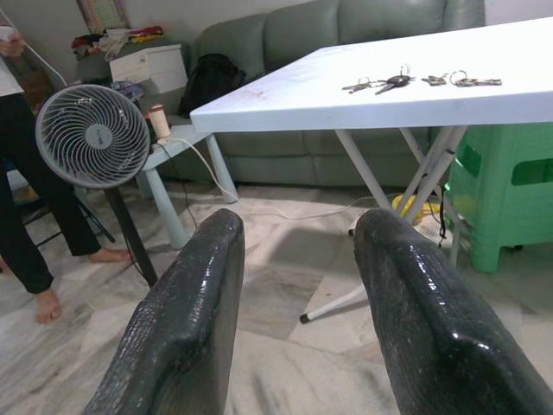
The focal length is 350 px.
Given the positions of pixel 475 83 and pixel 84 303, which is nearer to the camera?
pixel 475 83

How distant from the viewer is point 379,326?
84 mm

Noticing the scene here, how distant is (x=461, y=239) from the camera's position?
115.5 cm

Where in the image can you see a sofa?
(363, 34)

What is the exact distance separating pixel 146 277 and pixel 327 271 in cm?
61.3

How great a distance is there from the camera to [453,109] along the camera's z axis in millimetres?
491

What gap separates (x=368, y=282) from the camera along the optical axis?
91 millimetres

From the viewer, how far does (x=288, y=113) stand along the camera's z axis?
62.3cm

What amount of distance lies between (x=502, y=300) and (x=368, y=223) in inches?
44.57

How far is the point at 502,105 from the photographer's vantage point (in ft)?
1.520

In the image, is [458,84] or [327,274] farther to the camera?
[327,274]

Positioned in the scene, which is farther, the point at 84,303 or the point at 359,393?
the point at 84,303

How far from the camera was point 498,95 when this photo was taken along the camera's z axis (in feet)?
1.517

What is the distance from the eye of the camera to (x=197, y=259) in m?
0.071

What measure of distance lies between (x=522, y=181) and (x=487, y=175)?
12.9cm

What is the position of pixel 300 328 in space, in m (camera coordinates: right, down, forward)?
(0.075, 0.371, 1.065)

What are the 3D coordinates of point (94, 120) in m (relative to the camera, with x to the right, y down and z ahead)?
(-0.450, -0.213, 0.868)

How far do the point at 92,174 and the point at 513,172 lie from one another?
115.7 cm
